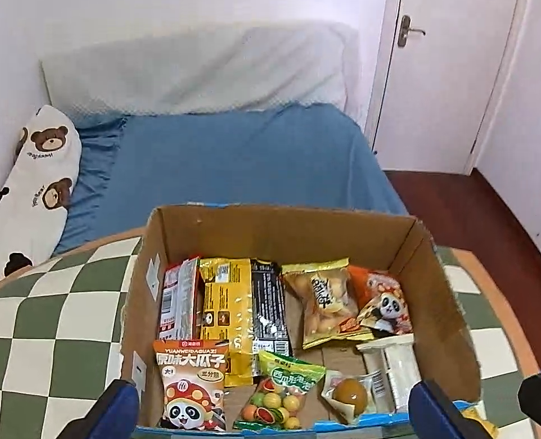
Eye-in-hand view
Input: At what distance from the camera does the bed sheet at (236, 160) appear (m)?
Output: ~1.29 m
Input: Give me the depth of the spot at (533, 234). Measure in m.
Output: ~1.68 m
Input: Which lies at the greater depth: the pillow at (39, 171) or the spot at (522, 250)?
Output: the spot at (522, 250)
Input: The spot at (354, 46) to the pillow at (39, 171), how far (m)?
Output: ~1.50 m
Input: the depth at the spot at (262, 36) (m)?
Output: ~1.45 m
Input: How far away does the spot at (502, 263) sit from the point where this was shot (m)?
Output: ~1.62 m
